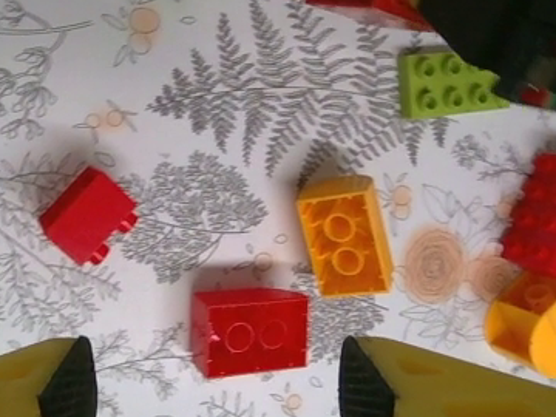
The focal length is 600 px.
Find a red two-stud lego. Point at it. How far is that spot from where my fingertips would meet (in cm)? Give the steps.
Where the fingertips would meet: pixel (217, 364), depth ≈ 9.4 cm
Red two-stud lego: pixel (247, 331), depth ≈ 25.4 cm
Ahead = object depth - fingertip depth = 25.4 - 9.4 = 16.0 cm
Right of the fingertips ≈ 1.6 cm
Down from the fingertips ≈ 4.5 cm
Straight-line distance = √(ahead² + right² + down²) = √(16.0² + 1.6² + 4.5²) = 16.7 cm
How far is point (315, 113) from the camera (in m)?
0.286
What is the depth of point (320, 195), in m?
0.263
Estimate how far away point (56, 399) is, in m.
0.074
